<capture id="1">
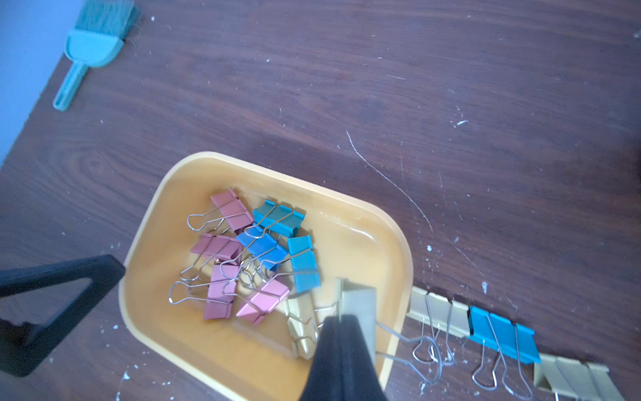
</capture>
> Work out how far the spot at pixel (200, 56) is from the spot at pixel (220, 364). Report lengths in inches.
About 15.3 inches.
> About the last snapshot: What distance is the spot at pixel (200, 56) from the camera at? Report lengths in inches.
About 13.7 inches.
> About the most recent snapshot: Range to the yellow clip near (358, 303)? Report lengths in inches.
About 3.9 inches.
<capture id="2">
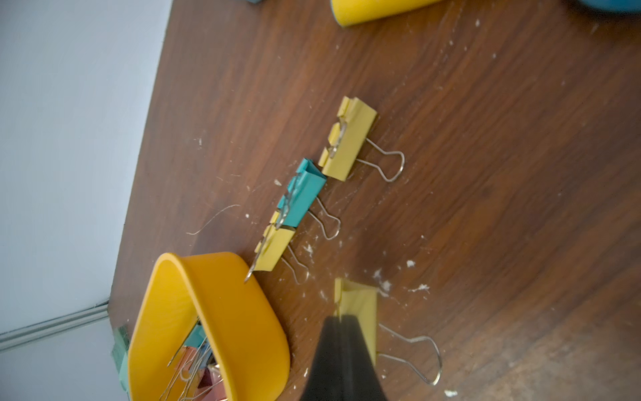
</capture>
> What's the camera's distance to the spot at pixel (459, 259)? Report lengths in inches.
About 5.1 inches.
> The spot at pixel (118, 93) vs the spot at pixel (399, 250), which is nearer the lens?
The spot at pixel (399, 250).
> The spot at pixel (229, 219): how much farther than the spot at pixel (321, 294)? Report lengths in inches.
About 3.1 inches.
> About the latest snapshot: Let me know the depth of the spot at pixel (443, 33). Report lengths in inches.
About 5.2 inches.
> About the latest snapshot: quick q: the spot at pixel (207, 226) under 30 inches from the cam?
Yep.
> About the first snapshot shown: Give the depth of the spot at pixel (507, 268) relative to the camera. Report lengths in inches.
About 8.4 inches.
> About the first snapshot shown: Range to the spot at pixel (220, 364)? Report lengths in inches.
About 7.4 inches.
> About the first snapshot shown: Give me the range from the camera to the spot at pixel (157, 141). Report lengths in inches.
About 12.7 inches.
